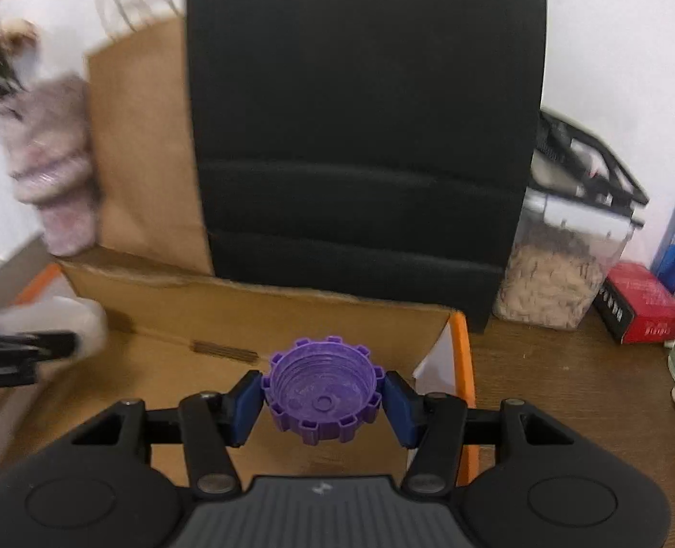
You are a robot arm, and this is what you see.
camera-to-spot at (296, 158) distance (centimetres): 25
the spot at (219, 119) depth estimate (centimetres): 24
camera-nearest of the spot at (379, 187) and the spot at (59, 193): spot at (379, 187)
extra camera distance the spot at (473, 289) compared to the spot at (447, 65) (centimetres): 9
